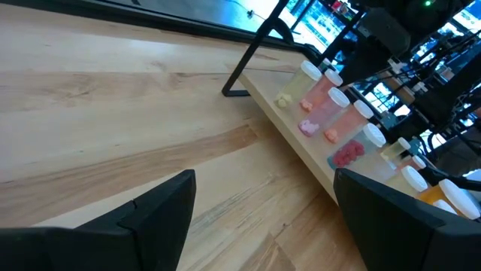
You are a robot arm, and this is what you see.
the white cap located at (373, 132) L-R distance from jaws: 12.6 centimetres right.
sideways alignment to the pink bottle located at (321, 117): 8.3 centimetres right.
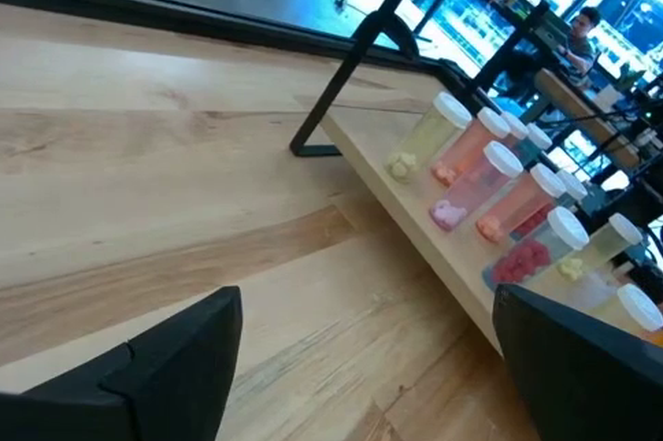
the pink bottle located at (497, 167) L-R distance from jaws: 9.2 centimetres right.
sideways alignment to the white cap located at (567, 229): 12.5 centimetres right.
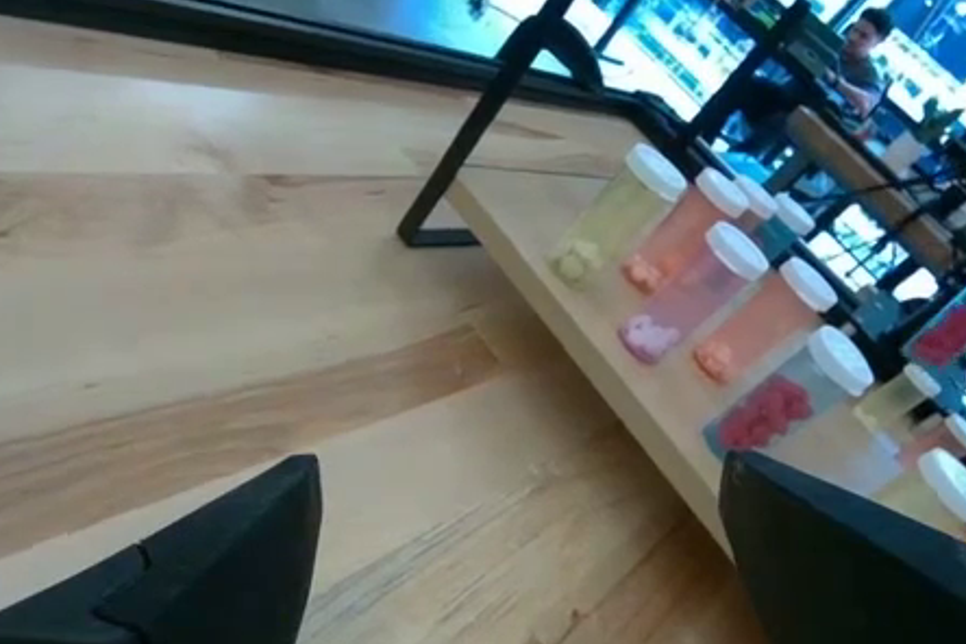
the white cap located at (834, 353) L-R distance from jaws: 12.4 centimetres right.
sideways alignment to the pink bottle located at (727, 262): 9.2 centimetres right.
